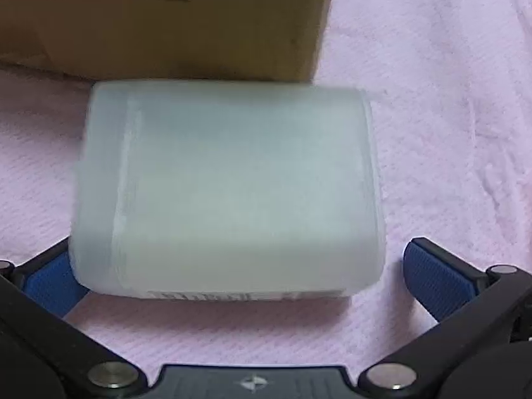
the white container physical width ... 76mm
depth at the white container ... 114mm
